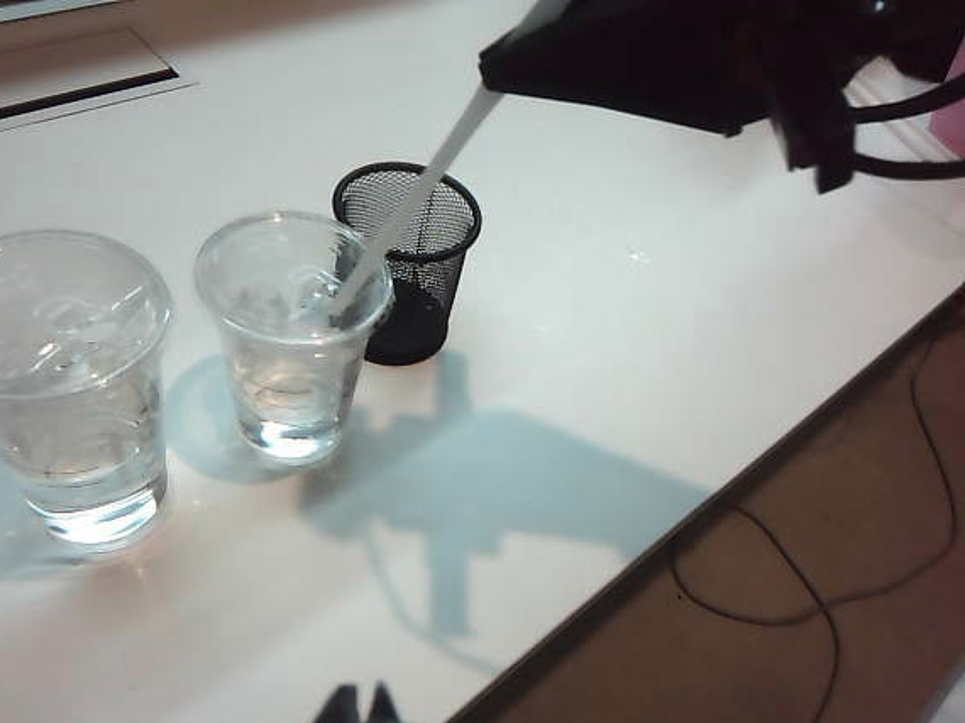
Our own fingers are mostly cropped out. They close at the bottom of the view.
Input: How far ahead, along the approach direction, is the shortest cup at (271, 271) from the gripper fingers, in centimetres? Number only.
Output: 29.7
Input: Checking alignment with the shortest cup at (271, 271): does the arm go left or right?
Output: left
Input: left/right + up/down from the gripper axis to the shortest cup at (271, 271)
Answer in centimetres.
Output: left 7.5; down 4.5
